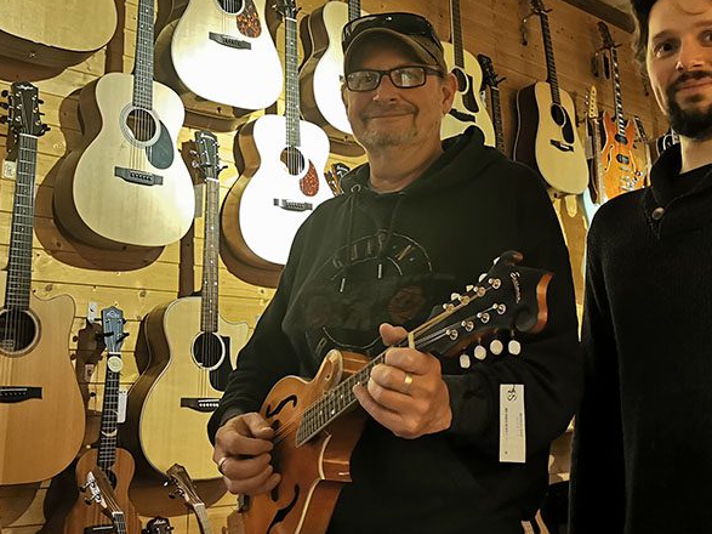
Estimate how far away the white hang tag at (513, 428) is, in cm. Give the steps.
Opposite edges: (512, 384), (512, 463)
True size ≈ 11.2 cm
Size in the image = 463 − 384 = 79 px
Focal length ≈ 910 px
Depth = focal length × true size / size in the image = 910 × 11.2 / 79 = 129.0 cm
